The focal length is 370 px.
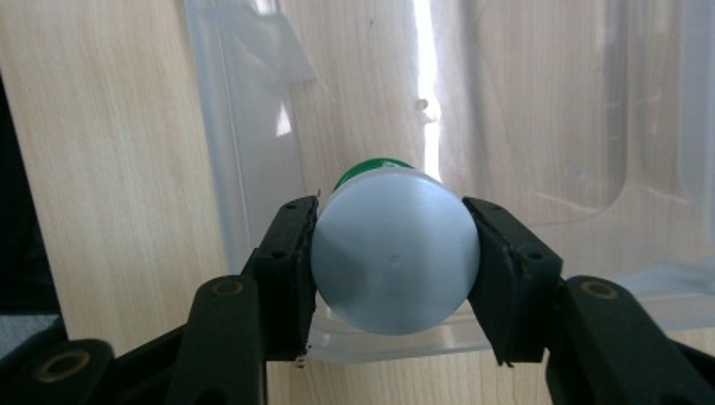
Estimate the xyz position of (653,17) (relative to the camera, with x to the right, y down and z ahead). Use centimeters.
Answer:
(15.2, -9.5, 18.7)

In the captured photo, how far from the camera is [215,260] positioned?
20.9cm

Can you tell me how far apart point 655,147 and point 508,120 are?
0.269ft

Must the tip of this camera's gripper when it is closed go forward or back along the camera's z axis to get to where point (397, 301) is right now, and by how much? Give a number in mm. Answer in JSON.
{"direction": "back", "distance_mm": 27}

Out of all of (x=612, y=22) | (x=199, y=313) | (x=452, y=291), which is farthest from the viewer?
(x=612, y=22)

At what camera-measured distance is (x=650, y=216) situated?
20.3 centimetres

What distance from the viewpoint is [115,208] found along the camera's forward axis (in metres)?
0.205

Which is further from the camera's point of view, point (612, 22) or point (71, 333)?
point (71, 333)

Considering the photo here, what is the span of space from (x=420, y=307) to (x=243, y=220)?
144 millimetres

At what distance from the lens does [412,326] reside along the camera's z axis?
0.283ft

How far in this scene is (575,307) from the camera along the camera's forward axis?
0.205 feet

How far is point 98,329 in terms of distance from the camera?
0.216 metres

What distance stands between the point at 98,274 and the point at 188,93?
0.117m

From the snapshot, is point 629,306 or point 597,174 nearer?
point 629,306

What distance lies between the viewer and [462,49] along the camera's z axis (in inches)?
7.46

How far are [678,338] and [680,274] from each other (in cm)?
3.9

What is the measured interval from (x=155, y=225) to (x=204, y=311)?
16.8 cm

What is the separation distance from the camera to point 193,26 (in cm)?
18.9

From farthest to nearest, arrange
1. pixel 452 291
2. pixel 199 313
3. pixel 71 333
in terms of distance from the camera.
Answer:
pixel 71 333, pixel 452 291, pixel 199 313

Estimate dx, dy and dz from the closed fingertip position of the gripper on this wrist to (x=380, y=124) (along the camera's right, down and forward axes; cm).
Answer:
(0.4, -4.8, 8.3)

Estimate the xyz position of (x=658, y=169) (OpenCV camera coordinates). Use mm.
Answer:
(165, -18, 199)

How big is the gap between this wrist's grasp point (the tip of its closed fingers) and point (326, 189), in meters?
0.094

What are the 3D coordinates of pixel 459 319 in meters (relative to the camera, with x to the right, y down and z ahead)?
(0.060, 0.068, 0.213)

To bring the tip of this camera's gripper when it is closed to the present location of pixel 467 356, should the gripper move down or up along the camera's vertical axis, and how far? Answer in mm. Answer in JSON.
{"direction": "down", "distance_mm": 85}

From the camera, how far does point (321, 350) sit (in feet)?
0.710

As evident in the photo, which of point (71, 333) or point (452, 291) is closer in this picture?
point (452, 291)

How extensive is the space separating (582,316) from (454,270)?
28 mm
